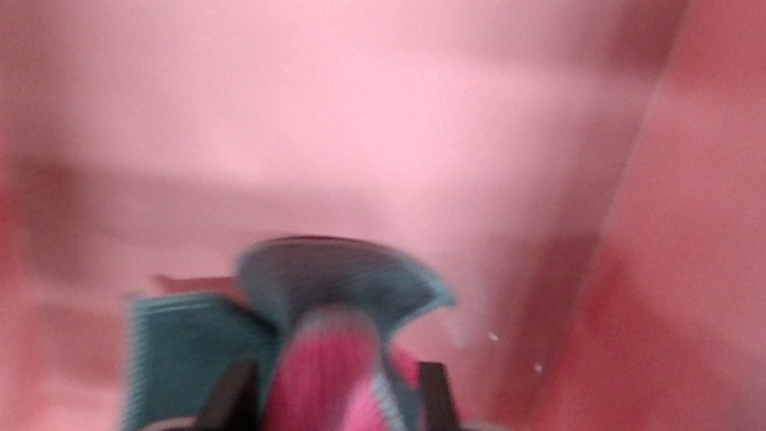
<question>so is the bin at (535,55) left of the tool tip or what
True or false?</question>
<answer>False</answer>
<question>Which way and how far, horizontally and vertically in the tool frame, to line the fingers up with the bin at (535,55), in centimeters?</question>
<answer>The gripper should go 6.1 cm to the right and 9.7 cm up.</answer>
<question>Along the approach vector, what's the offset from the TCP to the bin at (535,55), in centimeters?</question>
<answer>Around 3.5 cm to go.</answer>
